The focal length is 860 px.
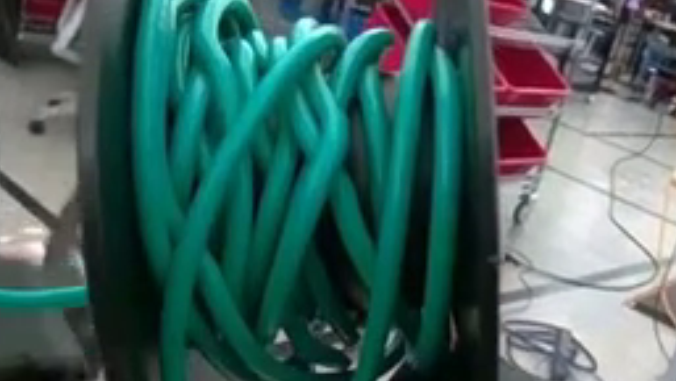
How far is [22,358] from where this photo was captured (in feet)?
0.587

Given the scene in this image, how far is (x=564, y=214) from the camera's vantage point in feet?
13.970

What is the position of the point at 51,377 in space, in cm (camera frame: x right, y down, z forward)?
(-6.1, 4.0, 18.3)

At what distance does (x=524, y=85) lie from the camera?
12.042 feet

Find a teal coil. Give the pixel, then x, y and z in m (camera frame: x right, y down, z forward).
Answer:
(288, 182), at (-0.006, -0.001, 0.099)

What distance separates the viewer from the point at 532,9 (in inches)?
143.95

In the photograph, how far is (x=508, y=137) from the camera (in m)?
3.758

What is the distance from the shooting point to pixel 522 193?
158.62 inches

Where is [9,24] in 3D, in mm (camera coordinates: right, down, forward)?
(-1623, -815, 4350)

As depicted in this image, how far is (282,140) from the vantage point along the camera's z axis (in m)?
0.100

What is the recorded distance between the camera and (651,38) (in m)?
5.689
